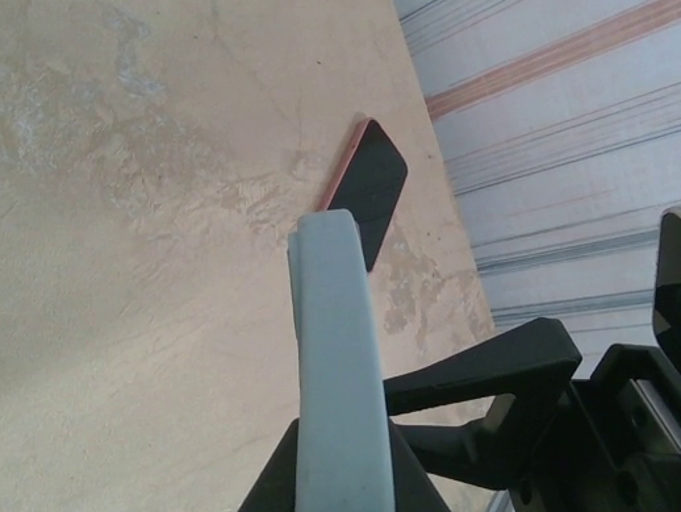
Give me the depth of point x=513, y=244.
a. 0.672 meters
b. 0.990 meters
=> a
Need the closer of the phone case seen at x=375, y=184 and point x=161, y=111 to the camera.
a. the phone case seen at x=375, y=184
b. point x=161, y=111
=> b
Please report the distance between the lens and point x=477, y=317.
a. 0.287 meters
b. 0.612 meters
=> b
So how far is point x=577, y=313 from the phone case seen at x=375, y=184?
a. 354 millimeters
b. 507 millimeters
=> a
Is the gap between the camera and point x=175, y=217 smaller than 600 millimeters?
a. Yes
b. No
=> a
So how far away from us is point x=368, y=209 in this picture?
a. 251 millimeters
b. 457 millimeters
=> b
